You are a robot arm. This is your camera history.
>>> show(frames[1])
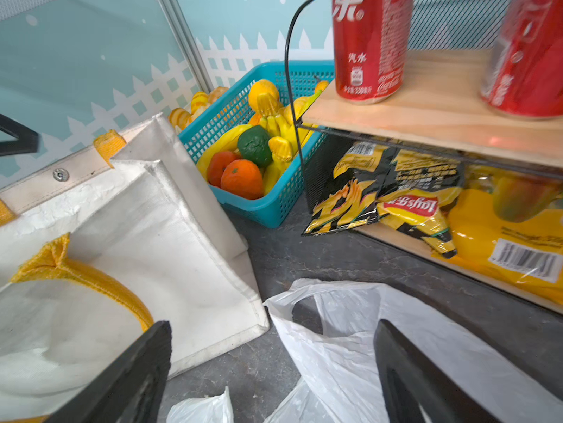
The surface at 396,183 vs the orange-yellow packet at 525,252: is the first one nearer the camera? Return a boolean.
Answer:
False
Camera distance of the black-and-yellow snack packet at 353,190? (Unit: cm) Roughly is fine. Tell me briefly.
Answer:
That's 29 centimetres.
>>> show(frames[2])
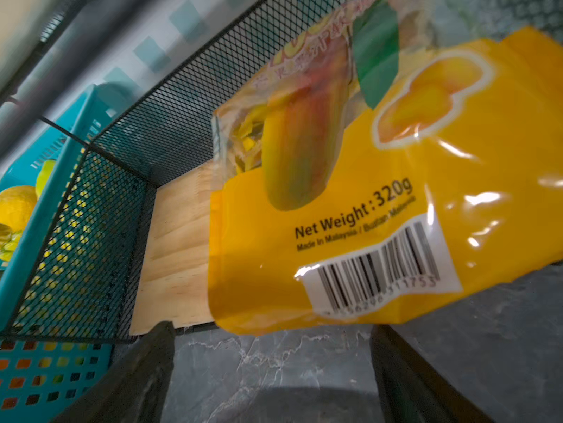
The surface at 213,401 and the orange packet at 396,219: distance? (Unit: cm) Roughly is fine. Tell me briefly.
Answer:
About 17 centimetres.
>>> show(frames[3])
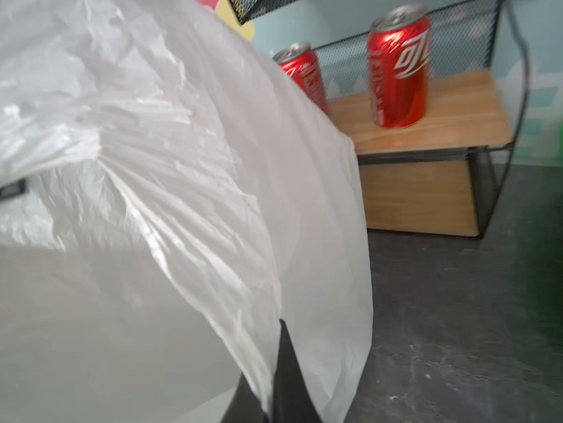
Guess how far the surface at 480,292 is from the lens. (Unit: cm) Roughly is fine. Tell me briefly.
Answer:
Looks like 32 centimetres.
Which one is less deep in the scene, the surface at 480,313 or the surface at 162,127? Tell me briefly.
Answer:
That would be the surface at 162,127.
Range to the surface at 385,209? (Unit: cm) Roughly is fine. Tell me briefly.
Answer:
Estimated at 43 centimetres.
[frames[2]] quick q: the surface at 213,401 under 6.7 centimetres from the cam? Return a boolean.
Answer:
False
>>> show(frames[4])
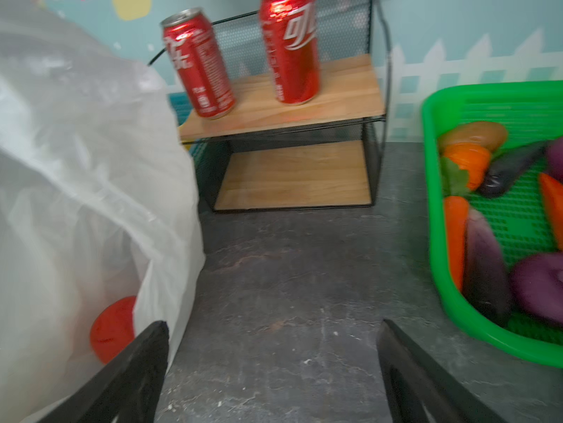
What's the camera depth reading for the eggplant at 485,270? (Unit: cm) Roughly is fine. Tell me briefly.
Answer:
Depth: 28 centimetres.
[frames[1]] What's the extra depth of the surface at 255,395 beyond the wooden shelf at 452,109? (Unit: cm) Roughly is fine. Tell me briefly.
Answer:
It's 5 centimetres farther away.
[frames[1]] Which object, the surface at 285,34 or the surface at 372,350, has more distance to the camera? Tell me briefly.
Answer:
The surface at 285,34 is further.
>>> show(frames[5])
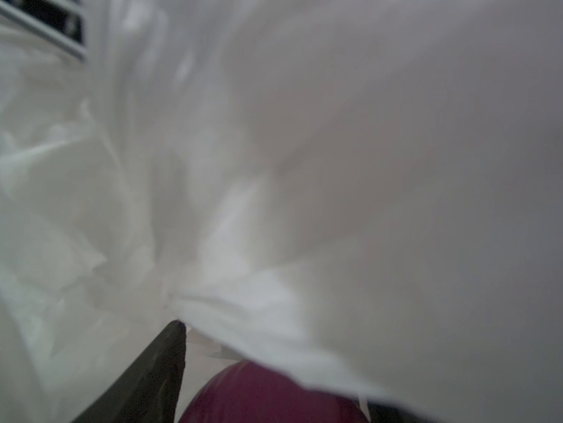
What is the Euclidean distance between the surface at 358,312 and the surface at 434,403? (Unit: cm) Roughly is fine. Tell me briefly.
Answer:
Roughly 7 centimetres.
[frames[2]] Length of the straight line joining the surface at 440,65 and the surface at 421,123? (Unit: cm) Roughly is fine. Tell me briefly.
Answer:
About 2 centimetres, straight-line.
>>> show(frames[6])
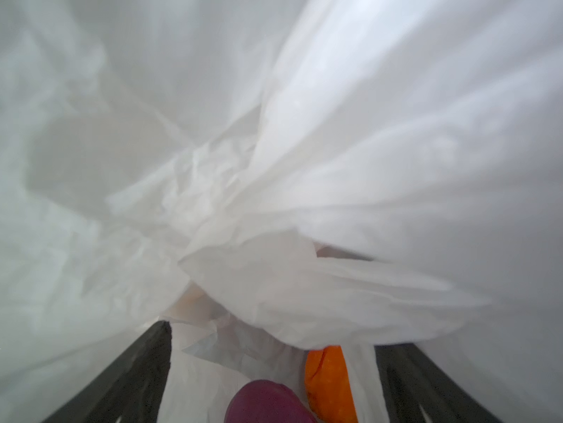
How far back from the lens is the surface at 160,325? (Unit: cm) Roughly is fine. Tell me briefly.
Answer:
Depth: 9 centimetres.
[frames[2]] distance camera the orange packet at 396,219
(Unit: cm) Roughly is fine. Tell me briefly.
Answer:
I'd estimate 7 centimetres.
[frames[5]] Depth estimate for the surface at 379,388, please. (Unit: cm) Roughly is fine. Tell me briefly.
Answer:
Somewhere near 8 centimetres.
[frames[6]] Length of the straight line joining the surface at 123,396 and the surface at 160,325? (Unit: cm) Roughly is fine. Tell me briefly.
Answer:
Roughly 2 centimetres.
